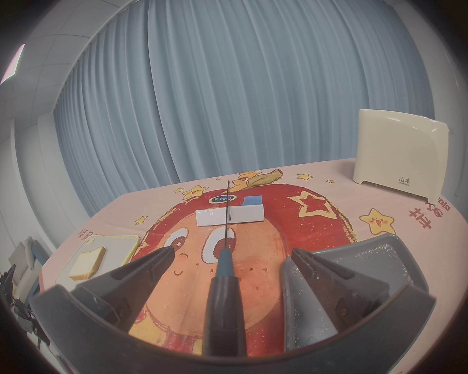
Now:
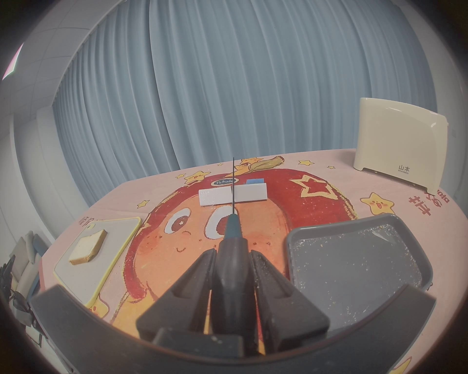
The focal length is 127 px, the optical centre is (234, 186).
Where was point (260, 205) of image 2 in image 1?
[258, 226]
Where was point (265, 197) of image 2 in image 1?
[262, 218]
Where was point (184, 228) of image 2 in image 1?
[181, 250]
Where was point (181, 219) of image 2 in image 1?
[179, 240]
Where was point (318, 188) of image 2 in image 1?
[316, 206]
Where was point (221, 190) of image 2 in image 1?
[218, 210]
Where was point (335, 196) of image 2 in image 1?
[334, 215]
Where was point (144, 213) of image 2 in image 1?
[142, 231]
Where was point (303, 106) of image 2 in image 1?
[300, 114]
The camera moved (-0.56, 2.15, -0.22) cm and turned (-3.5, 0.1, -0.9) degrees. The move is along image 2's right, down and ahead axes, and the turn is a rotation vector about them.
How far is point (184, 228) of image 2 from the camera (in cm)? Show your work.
In image 1: (181, 250)
Lens distortion: too large to triangulate
Depth ≈ 17.8 cm
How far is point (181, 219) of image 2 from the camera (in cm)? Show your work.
In image 1: (179, 240)
Lens distortion: too large to triangulate
Depth ≈ 19.7 cm
